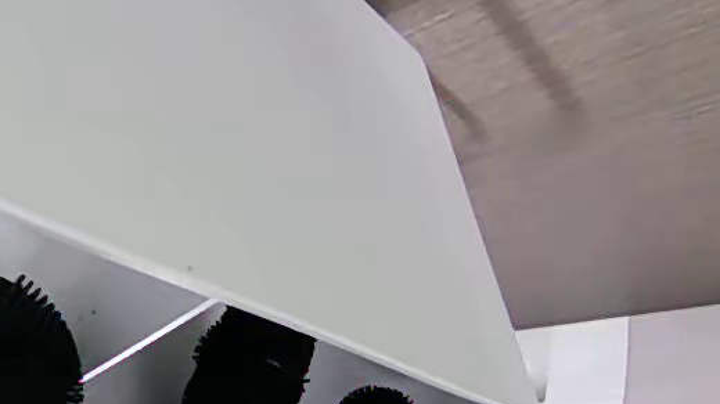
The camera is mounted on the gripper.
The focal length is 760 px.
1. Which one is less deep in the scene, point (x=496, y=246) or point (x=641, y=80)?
point (x=641, y=80)
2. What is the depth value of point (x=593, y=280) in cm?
36.6
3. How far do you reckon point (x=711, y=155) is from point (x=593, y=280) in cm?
11.9
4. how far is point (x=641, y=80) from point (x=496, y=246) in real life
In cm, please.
12.3
